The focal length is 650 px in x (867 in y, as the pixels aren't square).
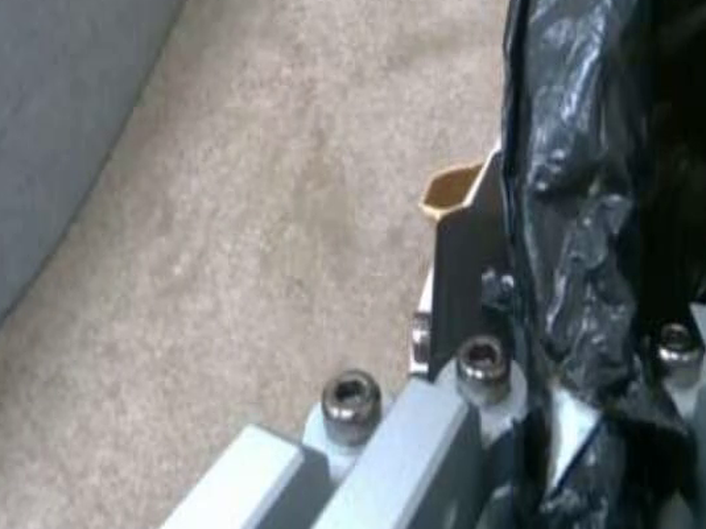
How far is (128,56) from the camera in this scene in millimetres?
580

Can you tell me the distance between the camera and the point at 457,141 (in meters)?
0.52

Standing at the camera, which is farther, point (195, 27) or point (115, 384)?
point (195, 27)

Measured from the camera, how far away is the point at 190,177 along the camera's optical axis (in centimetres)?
56.4

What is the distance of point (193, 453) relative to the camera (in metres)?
0.47

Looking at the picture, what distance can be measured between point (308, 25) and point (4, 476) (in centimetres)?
36.1

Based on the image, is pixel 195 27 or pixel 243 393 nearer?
pixel 243 393

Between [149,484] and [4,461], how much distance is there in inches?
4.48

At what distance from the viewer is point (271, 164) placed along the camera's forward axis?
1.808 ft

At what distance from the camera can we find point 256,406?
1.548ft

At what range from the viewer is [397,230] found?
1.646 ft

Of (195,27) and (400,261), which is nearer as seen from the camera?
(400,261)

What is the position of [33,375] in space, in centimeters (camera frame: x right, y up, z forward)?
(-23.4, -6.1, 52.1)

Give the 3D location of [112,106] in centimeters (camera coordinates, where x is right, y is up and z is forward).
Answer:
(-20.1, 10.2, 57.7)

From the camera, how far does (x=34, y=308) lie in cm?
54.5

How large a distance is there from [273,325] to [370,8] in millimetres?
250

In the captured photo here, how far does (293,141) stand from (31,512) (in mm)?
275

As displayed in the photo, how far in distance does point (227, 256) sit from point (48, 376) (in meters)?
0.14

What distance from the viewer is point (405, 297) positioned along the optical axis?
1.575 ft

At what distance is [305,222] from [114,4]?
20.9cm

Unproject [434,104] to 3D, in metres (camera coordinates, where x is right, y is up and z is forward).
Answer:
(0.071, 0.102, 0.540)
